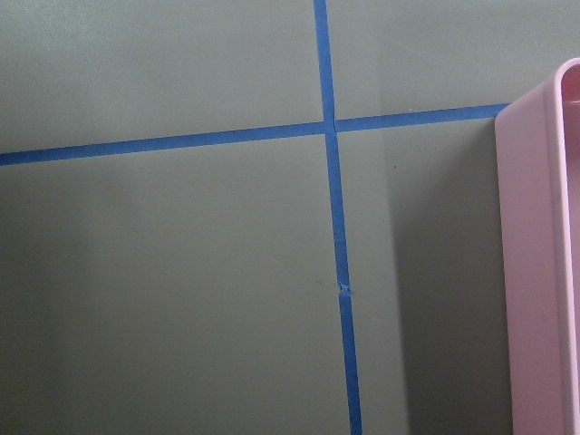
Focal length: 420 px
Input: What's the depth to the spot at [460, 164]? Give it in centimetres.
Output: 34.3 cm
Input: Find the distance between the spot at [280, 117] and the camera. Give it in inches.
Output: 13.7 in
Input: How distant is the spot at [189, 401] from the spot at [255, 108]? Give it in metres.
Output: 0.258 m
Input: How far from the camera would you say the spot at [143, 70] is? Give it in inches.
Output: 13.8 in
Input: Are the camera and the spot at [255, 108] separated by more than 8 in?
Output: Yes
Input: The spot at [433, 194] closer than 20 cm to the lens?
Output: No
